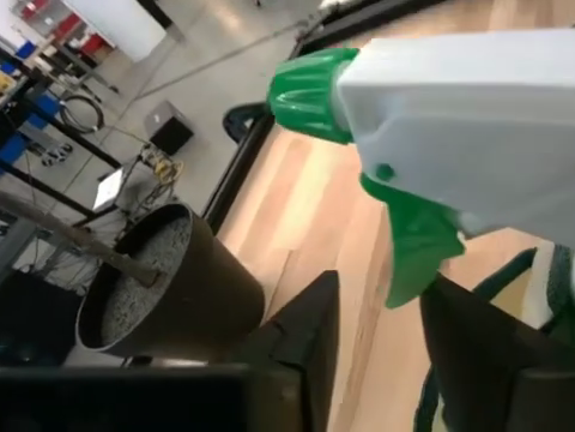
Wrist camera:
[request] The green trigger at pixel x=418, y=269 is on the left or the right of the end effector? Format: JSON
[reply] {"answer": "right"}
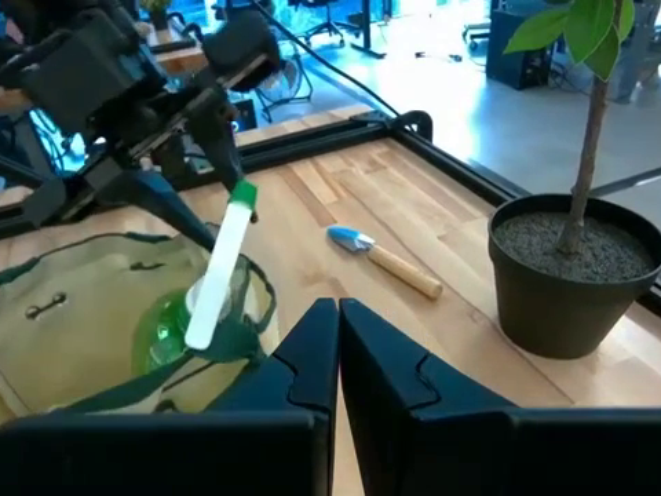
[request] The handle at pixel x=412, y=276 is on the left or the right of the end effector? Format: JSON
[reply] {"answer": "right"}
